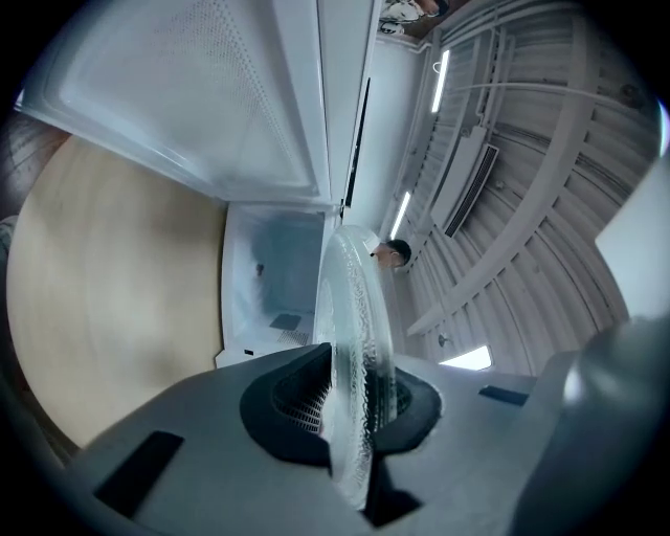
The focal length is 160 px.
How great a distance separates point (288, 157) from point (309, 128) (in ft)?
0.21

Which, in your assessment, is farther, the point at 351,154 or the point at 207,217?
the point at 207,217

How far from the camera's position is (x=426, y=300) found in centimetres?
297.1

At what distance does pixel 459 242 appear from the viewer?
218.9 cm

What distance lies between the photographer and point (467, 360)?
3.757 feet

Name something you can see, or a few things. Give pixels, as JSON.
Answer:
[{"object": "plate", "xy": [356, 325]}]

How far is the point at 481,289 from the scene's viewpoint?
5.511ft

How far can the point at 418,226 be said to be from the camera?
3022 millimetres

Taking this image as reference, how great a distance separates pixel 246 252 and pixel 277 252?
0.553ft

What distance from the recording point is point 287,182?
0.21 meters

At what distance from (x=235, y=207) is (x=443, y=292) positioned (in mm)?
3131

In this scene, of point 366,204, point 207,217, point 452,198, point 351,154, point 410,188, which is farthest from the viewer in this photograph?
point 366,204

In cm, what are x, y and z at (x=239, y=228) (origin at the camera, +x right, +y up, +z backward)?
(-20.0, 8.3, -29.6)

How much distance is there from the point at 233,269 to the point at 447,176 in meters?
3.03

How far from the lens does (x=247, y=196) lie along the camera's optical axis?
0.821ft

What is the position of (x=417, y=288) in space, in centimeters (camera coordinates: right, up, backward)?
(190.1, -46.7, -342.1)

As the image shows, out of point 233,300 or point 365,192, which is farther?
point 365,192

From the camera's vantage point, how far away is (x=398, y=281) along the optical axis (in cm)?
389.3
